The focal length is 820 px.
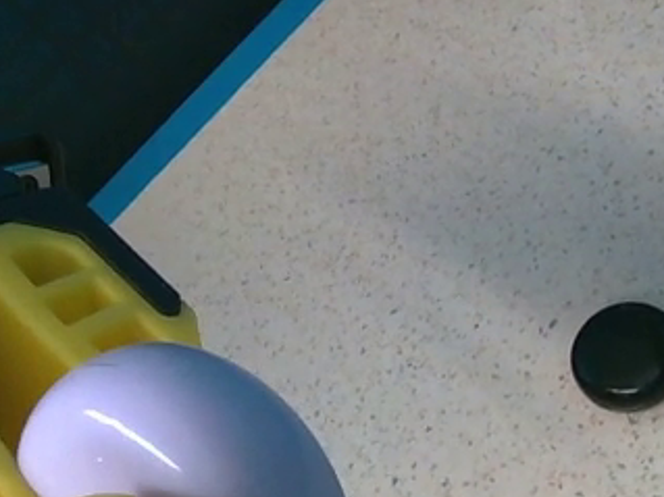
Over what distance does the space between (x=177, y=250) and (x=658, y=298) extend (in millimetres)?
353

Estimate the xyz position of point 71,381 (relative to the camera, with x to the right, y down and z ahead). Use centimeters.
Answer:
(-3.2, 1.6, 10.4)

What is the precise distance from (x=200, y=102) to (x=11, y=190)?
594mm

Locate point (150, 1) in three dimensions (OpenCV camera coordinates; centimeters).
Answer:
(-15.3, -21.2, 70.7)

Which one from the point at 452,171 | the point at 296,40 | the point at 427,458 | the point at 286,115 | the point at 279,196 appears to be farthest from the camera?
the point at 296,40

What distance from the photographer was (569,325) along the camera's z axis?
377 mm

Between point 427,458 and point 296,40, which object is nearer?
point 427,458

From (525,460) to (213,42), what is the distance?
1.716 ft

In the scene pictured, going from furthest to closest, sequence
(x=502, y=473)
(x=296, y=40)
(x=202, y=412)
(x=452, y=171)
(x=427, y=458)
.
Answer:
(x=296, y=40) > (x=452, y=171) > (x=427, y=458) > (x=502, y=473) > (x=202, y=412)

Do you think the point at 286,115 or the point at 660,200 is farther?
the point at 286,115

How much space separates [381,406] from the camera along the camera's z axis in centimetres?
41.3

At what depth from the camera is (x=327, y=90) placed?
613 millimetres

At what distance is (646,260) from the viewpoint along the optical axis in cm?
37.2

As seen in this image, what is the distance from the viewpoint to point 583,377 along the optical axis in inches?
13.30

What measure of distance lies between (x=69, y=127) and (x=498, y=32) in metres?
0.381

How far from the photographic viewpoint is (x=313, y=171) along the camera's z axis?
56.3 centimetres

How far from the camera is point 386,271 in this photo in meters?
0.467

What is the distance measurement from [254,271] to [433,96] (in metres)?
0.164

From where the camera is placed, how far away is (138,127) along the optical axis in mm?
746

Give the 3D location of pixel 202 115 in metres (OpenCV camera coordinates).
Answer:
(-0.110, -0.116, 0.717)

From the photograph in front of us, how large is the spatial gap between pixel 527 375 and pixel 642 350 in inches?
2.42

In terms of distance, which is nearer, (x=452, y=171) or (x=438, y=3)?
(x=452, y=171)

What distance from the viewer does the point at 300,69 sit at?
2.137 feet
